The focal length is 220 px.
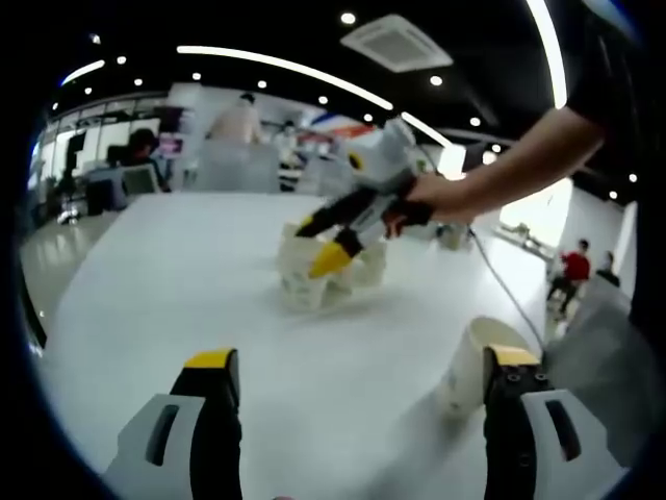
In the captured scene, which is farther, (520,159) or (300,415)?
(520,159)

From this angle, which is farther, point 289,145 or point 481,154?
point 289,145

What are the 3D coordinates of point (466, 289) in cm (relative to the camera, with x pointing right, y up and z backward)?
(26.4, -7.7, -47.5)

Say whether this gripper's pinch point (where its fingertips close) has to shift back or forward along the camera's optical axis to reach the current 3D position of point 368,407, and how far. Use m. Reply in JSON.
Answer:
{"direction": "forward", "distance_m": 0.044}

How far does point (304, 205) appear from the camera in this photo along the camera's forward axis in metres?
0.924

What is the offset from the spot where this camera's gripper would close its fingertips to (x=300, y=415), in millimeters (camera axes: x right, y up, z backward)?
(-43, -81, -22)

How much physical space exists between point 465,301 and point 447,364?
0.212 meters

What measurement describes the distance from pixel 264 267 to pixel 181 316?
0.179 metres

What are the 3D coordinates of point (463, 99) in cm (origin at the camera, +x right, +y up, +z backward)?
(192.4, 278.3, -285.5)

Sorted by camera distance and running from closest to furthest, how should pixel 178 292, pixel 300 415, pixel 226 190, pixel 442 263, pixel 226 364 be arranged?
pixel 226 364 → pixel 300 415 → pixel 178 292 → pixel 442 263 → pixel 226 190

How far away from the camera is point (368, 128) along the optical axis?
209.04 inches

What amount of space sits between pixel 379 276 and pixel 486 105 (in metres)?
4.208

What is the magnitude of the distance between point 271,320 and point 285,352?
0.054 m

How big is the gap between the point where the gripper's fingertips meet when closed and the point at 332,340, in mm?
132

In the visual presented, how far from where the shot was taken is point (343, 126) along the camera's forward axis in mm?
4925

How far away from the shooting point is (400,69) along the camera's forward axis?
2028mm

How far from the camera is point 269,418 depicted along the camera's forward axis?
0.439 ft

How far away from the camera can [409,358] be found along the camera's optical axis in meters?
0.240

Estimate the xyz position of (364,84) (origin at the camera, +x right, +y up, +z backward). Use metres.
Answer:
(0.188, 3.394, -3.431)

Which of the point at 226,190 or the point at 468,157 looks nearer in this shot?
the point at 226,190

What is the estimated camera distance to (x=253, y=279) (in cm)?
31.8

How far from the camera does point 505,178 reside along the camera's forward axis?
0.198 m

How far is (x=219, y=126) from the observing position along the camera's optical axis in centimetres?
167.3

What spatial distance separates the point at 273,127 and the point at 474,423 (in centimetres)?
520.0

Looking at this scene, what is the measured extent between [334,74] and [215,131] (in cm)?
282.6

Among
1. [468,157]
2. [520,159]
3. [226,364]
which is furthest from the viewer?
[468,157]

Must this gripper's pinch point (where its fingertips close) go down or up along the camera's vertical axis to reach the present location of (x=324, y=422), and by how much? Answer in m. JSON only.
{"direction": "down", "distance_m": 0.087}
